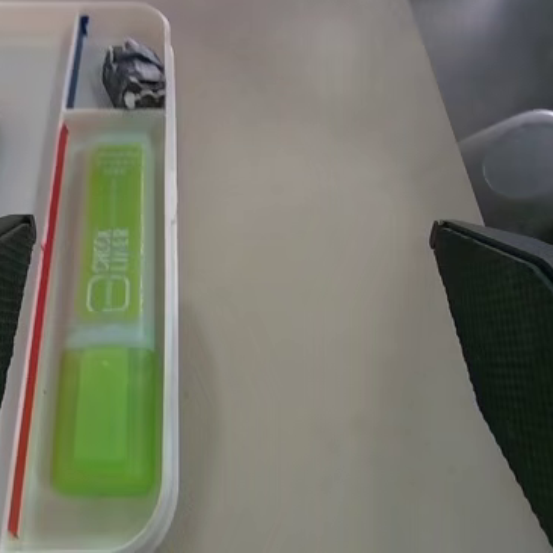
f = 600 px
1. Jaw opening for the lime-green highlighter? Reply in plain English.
I'd say 2.3 cm.
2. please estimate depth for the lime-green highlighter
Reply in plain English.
It's 14.2 cm away.
